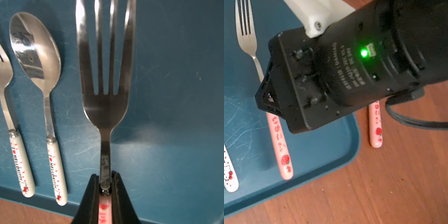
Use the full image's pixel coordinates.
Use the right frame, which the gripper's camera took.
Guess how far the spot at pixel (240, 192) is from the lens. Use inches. It's about 11.1 in away.
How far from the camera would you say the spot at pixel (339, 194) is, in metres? The depth is 0.362 m.
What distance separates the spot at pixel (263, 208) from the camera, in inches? Its depth is about 11.8 in.
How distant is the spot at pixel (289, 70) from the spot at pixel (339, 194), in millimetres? Roughly 199 mm.
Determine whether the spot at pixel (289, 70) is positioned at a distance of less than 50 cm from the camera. Yep.
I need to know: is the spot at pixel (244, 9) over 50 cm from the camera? Nope.
